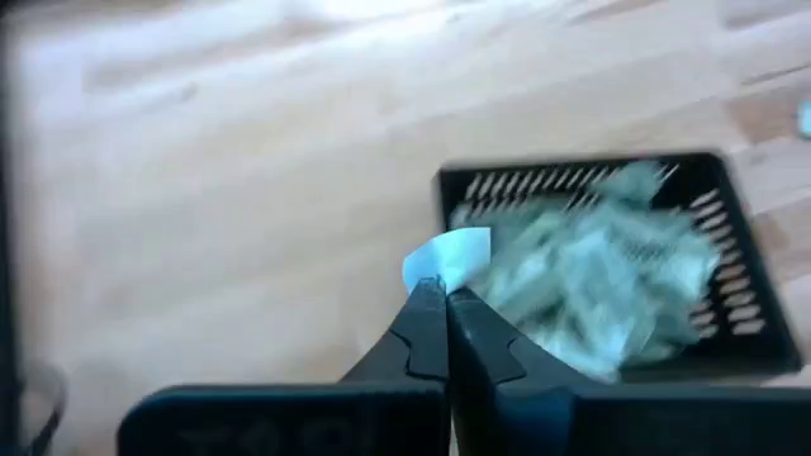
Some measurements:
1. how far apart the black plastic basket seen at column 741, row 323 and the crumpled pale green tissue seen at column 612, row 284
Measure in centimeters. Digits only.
7
